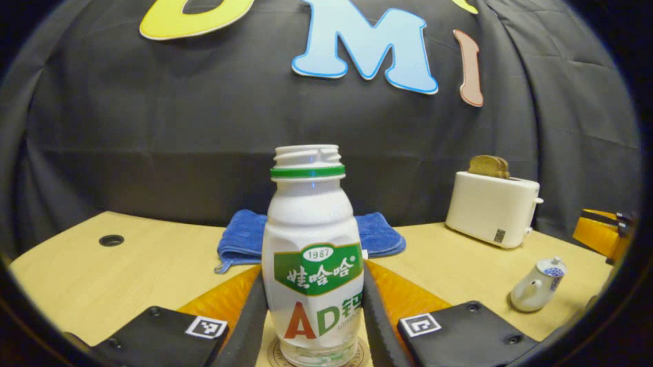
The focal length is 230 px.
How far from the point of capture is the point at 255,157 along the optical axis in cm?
44.9

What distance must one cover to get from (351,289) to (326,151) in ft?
0.267

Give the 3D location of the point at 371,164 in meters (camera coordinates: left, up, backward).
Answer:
(-0.105, 0.049, -0.510)

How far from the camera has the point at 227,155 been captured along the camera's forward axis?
43.6cm

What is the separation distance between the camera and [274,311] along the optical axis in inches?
4.11

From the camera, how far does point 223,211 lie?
0.471m

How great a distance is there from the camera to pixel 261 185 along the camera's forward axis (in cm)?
47.0

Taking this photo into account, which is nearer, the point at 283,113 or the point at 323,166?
the point at 323,166

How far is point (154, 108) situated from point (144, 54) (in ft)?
0.605

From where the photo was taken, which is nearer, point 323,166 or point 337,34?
point 323,166

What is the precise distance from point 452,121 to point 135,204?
0.899 m

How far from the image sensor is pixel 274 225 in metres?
0.103

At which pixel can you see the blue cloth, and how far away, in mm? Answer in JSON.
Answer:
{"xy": [375, 231], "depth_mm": 440}

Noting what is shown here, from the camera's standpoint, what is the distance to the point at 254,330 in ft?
0.251

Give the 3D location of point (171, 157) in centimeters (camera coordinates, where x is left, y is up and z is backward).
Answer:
(34.8, 6.1, -40.9)

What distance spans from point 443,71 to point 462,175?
326 millimetres

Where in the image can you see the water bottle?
[313, 257]

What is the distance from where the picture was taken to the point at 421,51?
0.454 m

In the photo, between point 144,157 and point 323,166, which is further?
point 144,157
